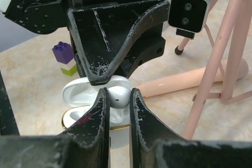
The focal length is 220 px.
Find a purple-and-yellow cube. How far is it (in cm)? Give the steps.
Location: (64, 53)
Edges: (58, 42), (73, 74)
Size in pixels = sqrt((73 - 58)^2 + (74 - 42)^2) = 35 px
Physical size ≈ 8.6 cm
Distance = focal length * physical size / size in pixels = 220 * 8.6 / 35 = 54.1 cm
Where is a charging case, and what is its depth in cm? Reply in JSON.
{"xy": [76, 88], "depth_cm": 15.6}
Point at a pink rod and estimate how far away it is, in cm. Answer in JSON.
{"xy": [187, 82], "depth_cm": 44.1}
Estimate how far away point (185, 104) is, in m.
0.433
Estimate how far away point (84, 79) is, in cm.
15.8
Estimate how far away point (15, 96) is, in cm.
52.2
